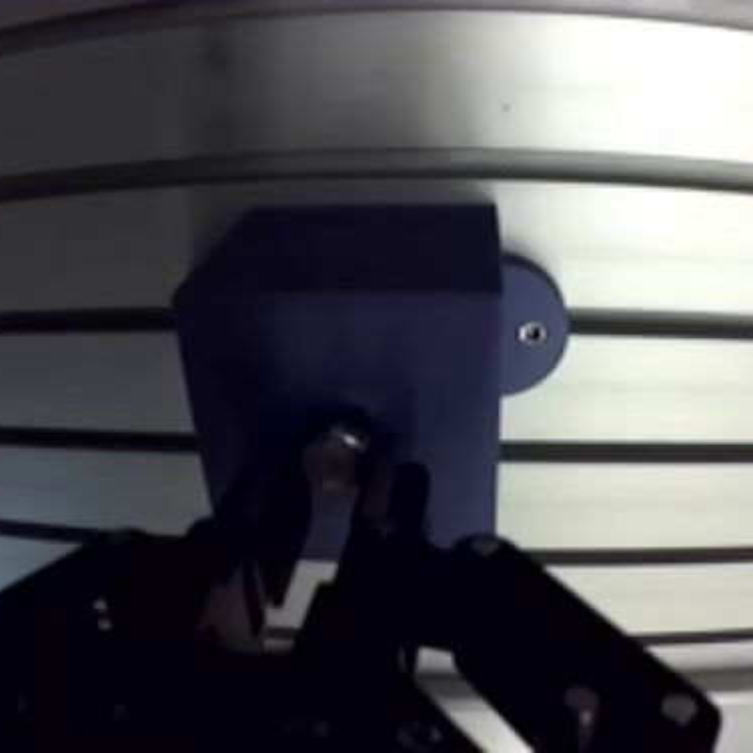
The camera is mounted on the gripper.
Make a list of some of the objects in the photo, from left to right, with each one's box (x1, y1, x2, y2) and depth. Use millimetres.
metal bolt: [304, 423, 368, 493]; 169 mm
metal bolt: [563, 685, 599, 751]; 95 mm
metal bolt: [661, 693, 699, 727]; 91 mm

